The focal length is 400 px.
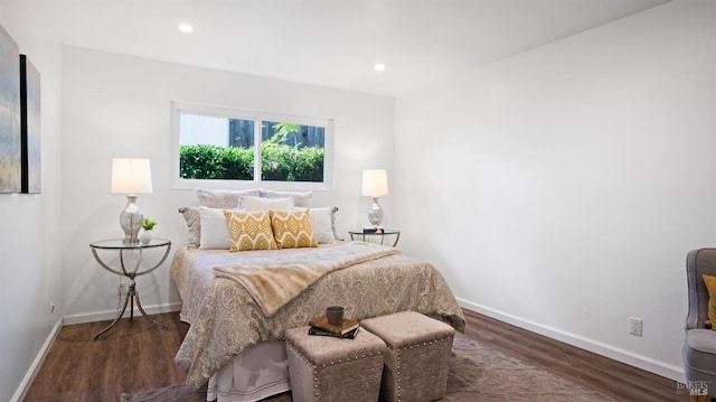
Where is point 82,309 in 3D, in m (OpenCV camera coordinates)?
(-2.47, 0.97, 3.57)

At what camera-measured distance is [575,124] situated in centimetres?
320

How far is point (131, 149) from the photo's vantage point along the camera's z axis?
12.4 ft

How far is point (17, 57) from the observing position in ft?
6.77

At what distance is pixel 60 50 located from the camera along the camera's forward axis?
3.46 meters

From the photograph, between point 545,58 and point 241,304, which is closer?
point 241,304

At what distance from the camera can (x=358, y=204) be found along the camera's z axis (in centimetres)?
508

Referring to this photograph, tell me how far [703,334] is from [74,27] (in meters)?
4.61

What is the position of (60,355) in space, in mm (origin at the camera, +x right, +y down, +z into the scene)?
(-2114, 1099, 2836)

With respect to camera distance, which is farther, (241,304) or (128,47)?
(128,47)

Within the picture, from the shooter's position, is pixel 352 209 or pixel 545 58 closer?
pixel 545 58

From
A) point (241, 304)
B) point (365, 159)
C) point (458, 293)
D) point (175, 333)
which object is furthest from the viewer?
point (365, 159)

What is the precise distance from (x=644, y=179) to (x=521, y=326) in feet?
5.27

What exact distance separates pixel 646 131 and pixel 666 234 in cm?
72

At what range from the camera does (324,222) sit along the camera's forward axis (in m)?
3.86

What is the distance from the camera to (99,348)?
2.97m

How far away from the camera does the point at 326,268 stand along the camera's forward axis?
2.48m

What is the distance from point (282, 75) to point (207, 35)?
1167 mm

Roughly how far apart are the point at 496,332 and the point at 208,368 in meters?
2.45

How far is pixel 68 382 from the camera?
2.45 meters

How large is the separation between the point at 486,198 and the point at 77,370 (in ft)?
11.8

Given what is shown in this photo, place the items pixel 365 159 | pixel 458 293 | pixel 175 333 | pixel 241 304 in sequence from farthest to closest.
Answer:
pixel 365 159, pixel 458 293, pixel 175 333, pixel 241 304

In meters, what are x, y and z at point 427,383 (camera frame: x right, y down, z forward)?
(0.39, 1.02, 2.24)
